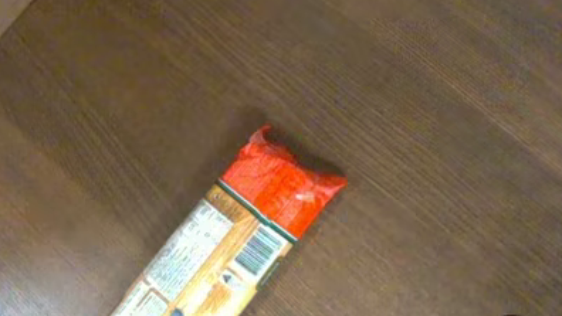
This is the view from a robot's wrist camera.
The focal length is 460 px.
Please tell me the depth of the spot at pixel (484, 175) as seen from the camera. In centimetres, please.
That's 39.6 cm.
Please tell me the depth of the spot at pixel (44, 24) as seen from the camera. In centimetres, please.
Looks like 45.1 cm.
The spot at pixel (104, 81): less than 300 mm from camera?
No
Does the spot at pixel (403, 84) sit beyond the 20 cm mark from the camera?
Yes
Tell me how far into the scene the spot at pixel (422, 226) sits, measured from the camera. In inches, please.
The spot at pixel (422, 226) sits about 15.4 in away.
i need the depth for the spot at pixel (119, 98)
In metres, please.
The camera is 0.430 m from the spot at pixel (119, 98).
